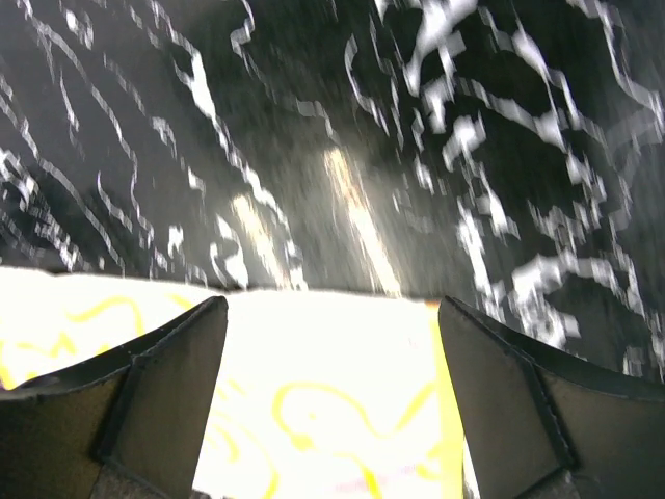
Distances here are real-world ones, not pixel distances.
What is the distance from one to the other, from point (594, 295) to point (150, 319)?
29.6cm

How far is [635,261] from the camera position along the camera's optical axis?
0.181 meters

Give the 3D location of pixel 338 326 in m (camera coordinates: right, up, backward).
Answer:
(0.001, -0.045, -0.254)

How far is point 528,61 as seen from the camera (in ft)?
0.527

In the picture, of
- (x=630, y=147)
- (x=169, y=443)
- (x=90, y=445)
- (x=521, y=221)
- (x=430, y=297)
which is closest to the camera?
(x=90, y=445)

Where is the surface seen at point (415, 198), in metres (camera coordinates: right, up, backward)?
(0.039, 0.028, -0.202)

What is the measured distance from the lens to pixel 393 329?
0.241 m

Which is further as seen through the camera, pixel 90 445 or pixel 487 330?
pixel 487 330

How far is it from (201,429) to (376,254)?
131 millimetres

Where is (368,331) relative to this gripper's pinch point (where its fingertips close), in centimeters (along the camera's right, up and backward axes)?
(2.1, -2.8, -9.9)

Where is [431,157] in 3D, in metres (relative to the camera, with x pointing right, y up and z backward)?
(0.044, 0.045, -0.190)

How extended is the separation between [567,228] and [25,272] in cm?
40.6

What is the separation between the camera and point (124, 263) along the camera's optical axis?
0.296 metres

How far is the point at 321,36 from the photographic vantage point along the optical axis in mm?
182

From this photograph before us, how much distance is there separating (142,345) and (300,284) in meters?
0.155

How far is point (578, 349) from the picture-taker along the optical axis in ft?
0.685

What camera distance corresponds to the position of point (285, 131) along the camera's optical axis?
0.685ft

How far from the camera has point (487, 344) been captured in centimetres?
10.3

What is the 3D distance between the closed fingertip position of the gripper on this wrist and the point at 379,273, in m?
0.083

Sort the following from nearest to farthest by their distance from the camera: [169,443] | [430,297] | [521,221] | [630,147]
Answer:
[169,443] < [630,147] < [521,221] < [430,297]

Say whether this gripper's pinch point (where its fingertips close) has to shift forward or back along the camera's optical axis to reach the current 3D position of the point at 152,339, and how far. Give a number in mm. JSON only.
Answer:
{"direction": "back", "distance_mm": 48}

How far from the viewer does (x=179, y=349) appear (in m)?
0.104

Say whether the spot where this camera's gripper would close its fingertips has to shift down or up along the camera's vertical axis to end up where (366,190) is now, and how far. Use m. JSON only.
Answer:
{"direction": "up", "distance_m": 0.052}

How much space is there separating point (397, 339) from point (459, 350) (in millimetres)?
120

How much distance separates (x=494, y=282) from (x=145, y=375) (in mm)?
172

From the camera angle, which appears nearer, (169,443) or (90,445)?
(90,445)

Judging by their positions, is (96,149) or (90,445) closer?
(90,445)
